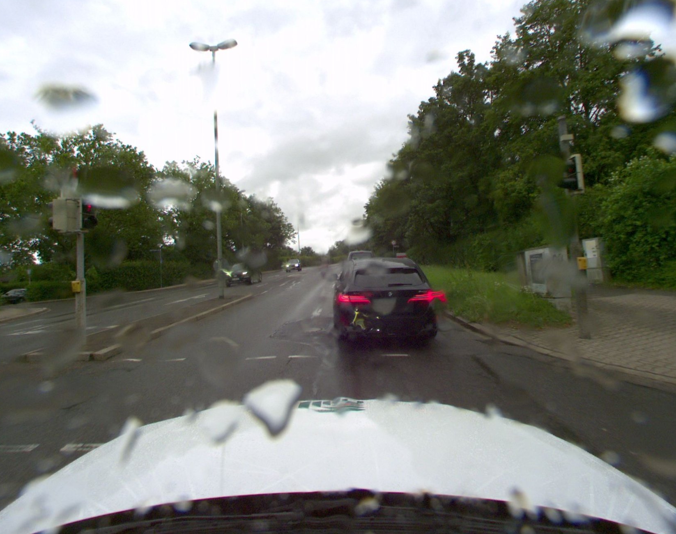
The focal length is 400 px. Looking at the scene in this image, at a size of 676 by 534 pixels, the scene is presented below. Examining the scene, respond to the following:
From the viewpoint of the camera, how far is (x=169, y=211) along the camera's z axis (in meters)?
43.1

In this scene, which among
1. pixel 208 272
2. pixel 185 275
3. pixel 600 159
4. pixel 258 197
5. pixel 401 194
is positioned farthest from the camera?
pixel 258 197

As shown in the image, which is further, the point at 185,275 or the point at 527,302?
the point at 185,275

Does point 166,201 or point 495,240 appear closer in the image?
point 495,240

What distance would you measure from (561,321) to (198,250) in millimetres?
37976

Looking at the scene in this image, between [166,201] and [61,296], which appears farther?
[166,201]

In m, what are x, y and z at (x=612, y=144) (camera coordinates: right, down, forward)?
(12.11, -5.39, 17.87)

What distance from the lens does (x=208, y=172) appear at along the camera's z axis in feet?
135

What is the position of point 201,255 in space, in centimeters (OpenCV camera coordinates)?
(-1414, -119, 4061)

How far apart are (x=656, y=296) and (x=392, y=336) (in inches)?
288

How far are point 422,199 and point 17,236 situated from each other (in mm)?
32252

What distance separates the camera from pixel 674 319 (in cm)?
720

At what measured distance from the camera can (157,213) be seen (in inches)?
1463

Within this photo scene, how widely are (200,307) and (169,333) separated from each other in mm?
3804

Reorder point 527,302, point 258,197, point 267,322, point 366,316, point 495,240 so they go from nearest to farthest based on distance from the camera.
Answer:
point 366,316 < point 527,302 < point 267,322 < point 495,240 < point 258,197

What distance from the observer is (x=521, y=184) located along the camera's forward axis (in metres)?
17.9

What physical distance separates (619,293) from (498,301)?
419cm

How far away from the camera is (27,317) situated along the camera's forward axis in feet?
51.4

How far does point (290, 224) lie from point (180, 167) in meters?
32.0

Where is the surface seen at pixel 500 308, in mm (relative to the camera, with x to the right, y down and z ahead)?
(3351, 848, 8468)

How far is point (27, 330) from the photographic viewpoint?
34.7 ft

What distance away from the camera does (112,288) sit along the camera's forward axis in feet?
108

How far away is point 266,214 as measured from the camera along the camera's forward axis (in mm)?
65379
